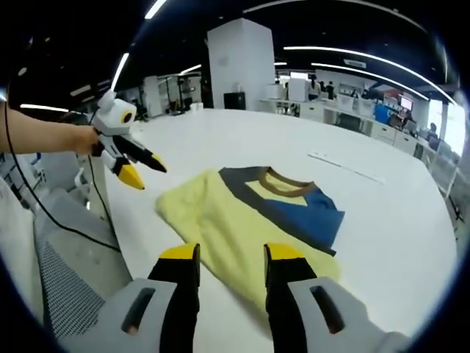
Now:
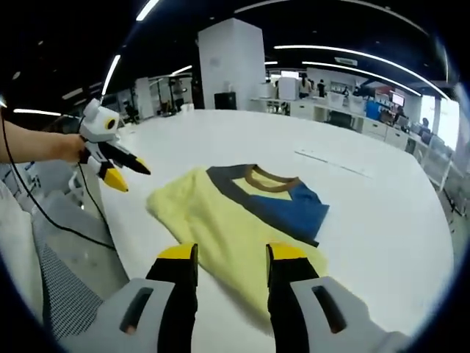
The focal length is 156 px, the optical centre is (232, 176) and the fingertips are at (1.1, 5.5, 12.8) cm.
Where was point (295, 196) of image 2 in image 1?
[311, 202]
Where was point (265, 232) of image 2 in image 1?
[281, 239]
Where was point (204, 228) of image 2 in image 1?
[217, 234]
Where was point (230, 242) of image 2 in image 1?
[246, 251]
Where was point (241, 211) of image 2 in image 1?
[256, 216]
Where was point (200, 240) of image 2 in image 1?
[212, 247]
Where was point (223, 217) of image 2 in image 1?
[237, 222]
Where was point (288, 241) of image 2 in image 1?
[295, 245]
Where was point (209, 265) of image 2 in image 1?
[223, 274]
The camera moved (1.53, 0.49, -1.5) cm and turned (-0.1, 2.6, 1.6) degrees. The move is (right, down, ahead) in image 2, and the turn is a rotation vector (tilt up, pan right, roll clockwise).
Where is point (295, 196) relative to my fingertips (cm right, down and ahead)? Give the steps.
Match in image 1: (311, 202)
Lens distortion: small
Without the rotation = (311, 202) rotated by (0.1, -2.6, -1.6) degrees = (303, 199)
Shift in x = 303 - 295 = 8 px, too small to triangulate
Estimated depth ≈ 30.6 cm
Right of the camera ≈ 13.3 cm
Down from the camera ≈ 4.2 cm
Offset = (right, down, depth) - fingertips = (13.3, 4.2, 30.6) - (1.1, 5.5, 12.8) = (12.2, -1.3, 17.8) cm
Would the fingertips close on that exact spot? no
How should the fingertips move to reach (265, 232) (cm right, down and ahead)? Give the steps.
Match in image 1: (281, 239)
Lens distortion: too large to triangulate
Estimated depth ≈ 23.6 cm
Right of the camera ≈ 5.4 cm
Down from the camera ≈ 8.9 cm
Offset = (right, down, depth) - fingertips = (5.4, 8.9, 23.6) - (1.1, 5.5, 12.8) = (4.3, 3.4, 10.8) cm
Would the fingertips close on that exact spot? no
